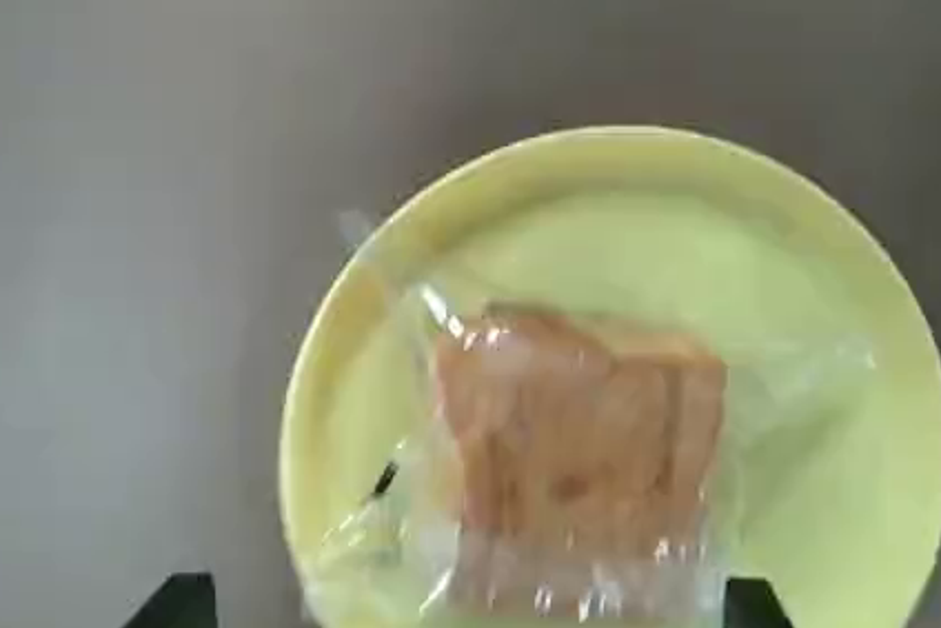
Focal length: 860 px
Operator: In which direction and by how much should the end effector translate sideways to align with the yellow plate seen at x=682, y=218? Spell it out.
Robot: Right fifty-three millimetres
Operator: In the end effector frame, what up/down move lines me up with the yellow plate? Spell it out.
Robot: Up sixty-five millimetres
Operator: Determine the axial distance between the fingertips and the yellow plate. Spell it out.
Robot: One hundred three millimetres
